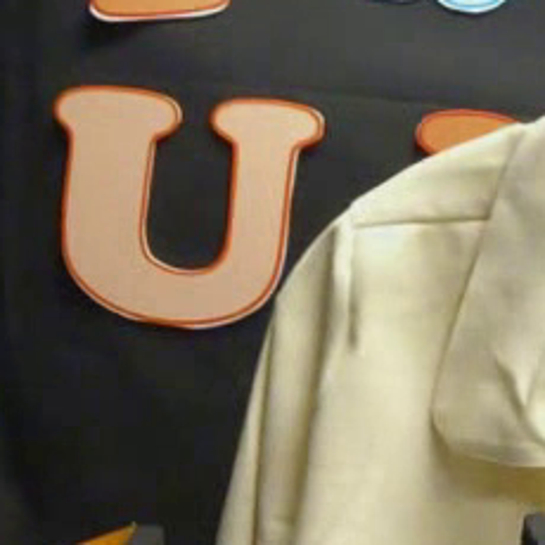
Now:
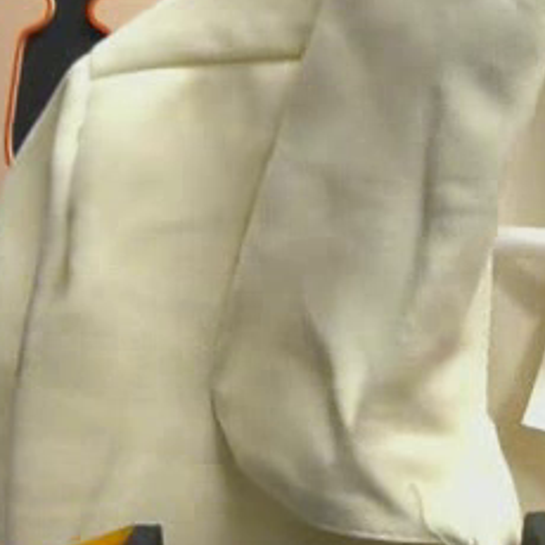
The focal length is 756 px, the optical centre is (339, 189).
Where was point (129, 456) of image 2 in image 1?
[378, 453]
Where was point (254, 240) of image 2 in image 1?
[464, 319]
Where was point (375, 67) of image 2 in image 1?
[528, 226]
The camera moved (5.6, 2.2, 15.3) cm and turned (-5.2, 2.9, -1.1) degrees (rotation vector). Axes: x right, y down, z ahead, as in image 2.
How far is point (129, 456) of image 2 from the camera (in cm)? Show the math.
Match in image 1: (378, 453)
Lens distortion: too large to triangulate
Estimated depth ≈ 17.9 cm
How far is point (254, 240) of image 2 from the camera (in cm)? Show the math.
Match in image 1: (464, 319)
Lens distortion: too large to triangulate
Estimated depth ≈ 17.1 cm
